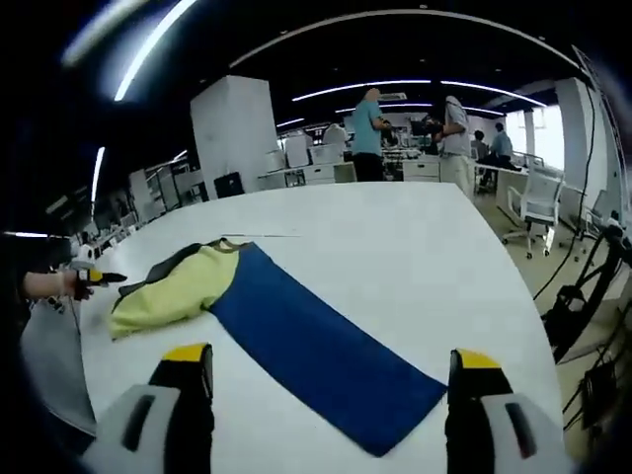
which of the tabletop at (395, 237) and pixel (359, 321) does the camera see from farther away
tabletop at (395, 237)
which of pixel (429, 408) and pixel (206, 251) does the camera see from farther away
pixel (206, 251)
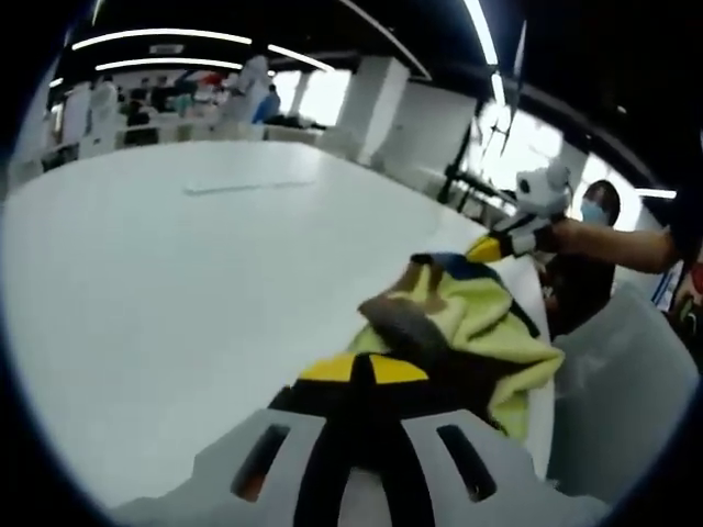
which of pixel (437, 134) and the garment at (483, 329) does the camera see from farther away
pixel (437, 134)
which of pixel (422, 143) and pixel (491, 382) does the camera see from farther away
pixel (422, 143)
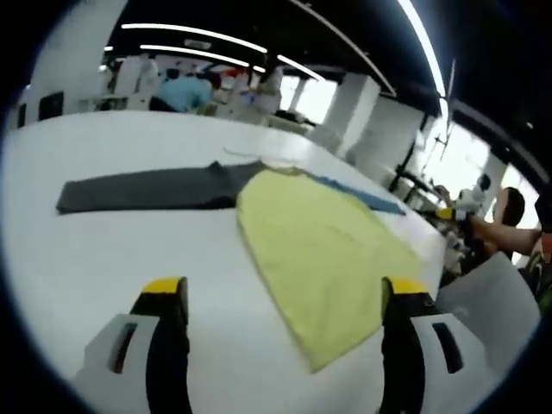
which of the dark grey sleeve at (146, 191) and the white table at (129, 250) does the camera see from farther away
dark grey sleeve
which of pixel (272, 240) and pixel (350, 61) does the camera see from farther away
pixel (350, 61)
